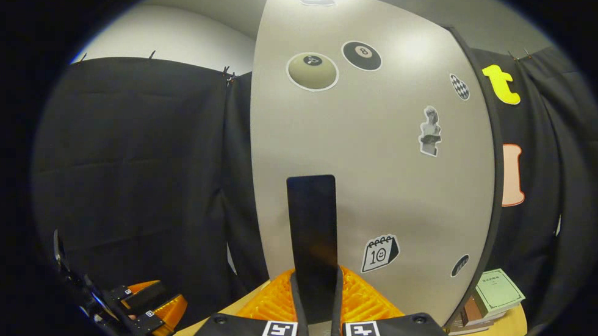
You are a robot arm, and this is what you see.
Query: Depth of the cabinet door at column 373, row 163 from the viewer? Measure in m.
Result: Somewhere near 0.156 metres.
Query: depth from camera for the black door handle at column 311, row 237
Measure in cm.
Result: 10.8 centimetres, roughly.
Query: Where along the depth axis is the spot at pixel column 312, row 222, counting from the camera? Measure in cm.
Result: 10.9 centimetres or so.
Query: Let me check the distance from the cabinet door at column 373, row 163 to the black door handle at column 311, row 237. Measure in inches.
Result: roughly 3.5 inches
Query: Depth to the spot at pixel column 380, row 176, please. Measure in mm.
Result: Somewhere near 157 millimetres.
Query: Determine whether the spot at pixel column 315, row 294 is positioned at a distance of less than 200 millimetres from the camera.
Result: Yes
